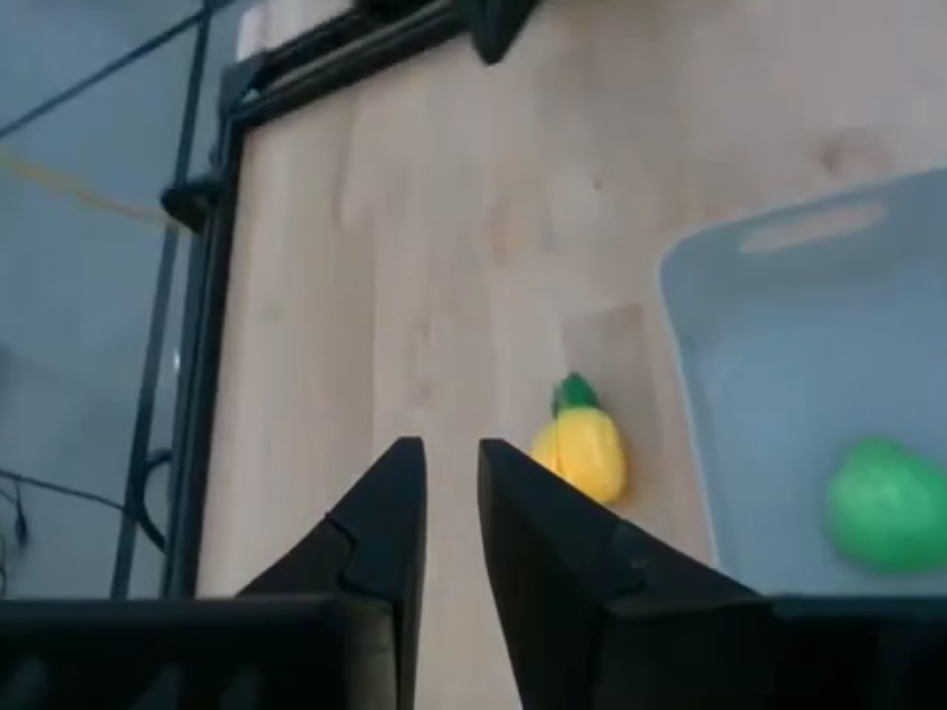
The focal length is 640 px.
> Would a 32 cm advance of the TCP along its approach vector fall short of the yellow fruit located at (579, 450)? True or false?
false
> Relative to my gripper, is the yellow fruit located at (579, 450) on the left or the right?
right
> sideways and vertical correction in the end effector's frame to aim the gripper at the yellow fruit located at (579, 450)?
right 8.3 cm, down 10.2 cm
